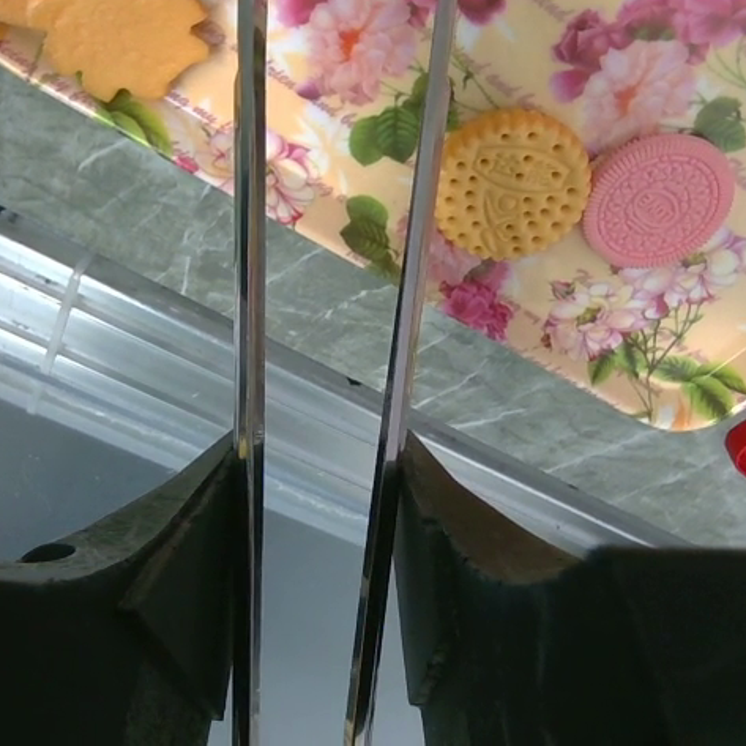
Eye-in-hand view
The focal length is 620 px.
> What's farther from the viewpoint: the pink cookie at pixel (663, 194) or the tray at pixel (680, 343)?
tray
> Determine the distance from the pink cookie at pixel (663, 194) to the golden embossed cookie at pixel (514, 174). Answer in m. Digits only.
0.047
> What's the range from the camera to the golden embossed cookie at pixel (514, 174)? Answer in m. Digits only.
0.183
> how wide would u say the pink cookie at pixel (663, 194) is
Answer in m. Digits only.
0.043
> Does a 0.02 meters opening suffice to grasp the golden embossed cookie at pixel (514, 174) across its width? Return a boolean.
false
